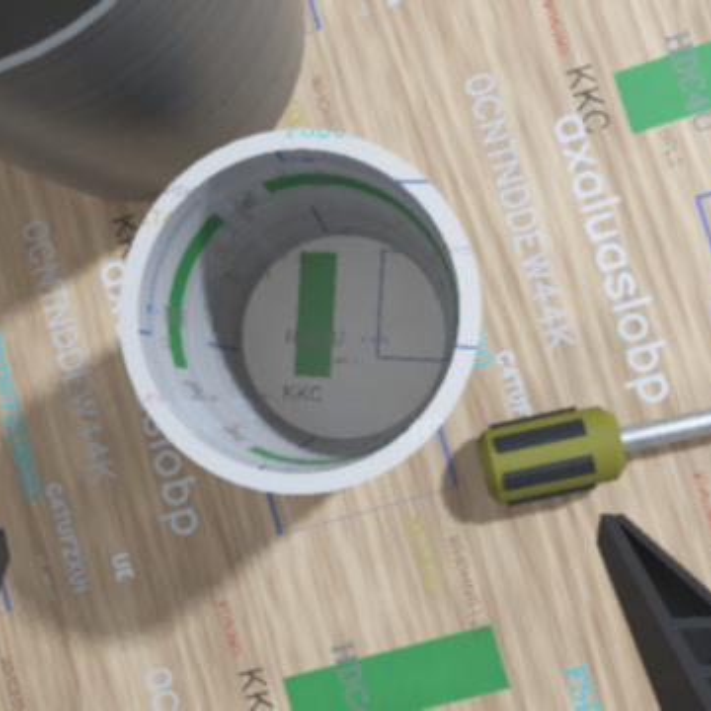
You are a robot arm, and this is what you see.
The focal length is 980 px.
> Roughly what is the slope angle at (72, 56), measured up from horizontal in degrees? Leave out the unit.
90
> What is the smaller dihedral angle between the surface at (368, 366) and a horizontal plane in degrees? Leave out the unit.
0
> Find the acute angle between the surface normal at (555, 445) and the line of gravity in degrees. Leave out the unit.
6
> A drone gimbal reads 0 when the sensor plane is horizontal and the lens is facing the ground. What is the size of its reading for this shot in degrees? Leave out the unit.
5
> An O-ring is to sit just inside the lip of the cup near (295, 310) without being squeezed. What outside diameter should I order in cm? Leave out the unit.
7.2
